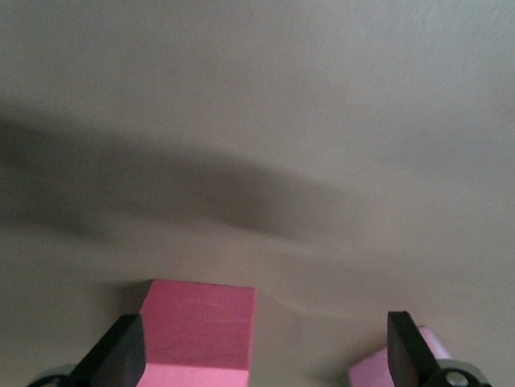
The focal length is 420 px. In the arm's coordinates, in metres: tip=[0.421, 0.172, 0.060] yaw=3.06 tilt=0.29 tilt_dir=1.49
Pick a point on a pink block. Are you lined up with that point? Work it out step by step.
Pink block: at (197, 323)
Spot straight below the gripper: (272, 230)
Gap right in the image: about -0.037 m
Gap up in the image: about -0.035 m
Image right, in the arm's axes = (cos(yaw), sin(yaw)) = (cos(3.06), sin(3.06)) = (-0.997, 0.082)
Image up, in the arm's axes = (-sin(yaw), cos(yaw)) = (-0.082, -0.997)
Move = gap right * image right + gap up * image up = -0.037 * (-0.997, 0.082) + (-0.035) * (-0.082, -0.997) = (0.040, 0.032) m
New position = tip + move = (0.421, 0.172) + (0.040, 0.032) = (0.461, 0.204) m
Length of the move = sqrt(0.040^2 + 0.032^2) = 0.051 m
Lined up (within 0.02 m)? 0.051 >= 0.02, so no
